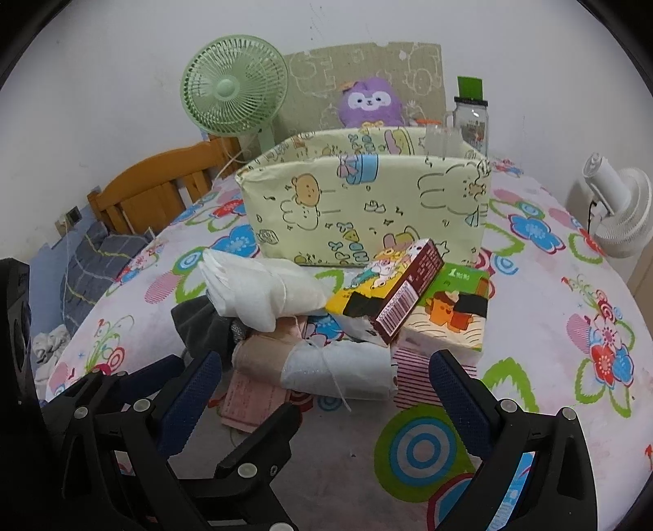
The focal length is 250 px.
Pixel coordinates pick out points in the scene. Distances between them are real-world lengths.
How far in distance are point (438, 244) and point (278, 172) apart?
0.133 meters

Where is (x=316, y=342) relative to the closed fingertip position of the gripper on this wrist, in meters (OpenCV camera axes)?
(-0.007, 0.006, 0.039)

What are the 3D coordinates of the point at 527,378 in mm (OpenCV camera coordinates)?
(131, 63, 114)

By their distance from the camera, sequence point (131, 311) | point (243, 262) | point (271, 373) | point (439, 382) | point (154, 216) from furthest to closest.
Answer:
1. point (154, 216)
2. point (131, 311)
3. point (243, 262)
4. point (271, 373)
5. point (439, 382)

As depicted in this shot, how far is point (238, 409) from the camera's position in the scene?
0.132 meters

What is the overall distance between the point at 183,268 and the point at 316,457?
264mm

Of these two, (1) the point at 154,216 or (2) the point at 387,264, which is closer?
(2) the point at 387,264

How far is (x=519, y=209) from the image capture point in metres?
0.260

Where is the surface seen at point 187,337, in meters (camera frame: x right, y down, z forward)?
(-0.094, 0.039, 0.152)

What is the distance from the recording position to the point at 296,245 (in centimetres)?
21.0

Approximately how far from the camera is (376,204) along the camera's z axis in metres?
0.172

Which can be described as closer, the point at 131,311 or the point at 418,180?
the point at 418,180

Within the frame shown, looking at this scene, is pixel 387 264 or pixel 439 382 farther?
pixel 387 264

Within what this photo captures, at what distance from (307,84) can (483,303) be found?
622mm

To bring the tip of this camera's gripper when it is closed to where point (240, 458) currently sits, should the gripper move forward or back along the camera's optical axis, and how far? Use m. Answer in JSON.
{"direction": "back", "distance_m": 0.060}

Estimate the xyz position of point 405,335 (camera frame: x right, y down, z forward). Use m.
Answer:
(0.049, 0.034, 0.144)

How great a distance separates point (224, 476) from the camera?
0.204 ft

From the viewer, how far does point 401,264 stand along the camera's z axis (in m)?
0.148

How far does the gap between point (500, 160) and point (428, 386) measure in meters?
0.563

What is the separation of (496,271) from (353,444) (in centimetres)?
18.4

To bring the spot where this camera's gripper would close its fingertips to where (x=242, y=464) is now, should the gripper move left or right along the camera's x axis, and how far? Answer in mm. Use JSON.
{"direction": "left", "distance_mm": 30}

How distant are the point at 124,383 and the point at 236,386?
7.4 centimetres

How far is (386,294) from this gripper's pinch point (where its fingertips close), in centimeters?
4.5

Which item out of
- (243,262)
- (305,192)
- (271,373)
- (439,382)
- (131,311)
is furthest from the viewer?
(131,311)

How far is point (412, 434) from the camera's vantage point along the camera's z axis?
0.368 feet

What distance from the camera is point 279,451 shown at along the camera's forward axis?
83 mm

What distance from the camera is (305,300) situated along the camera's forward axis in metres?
0.162
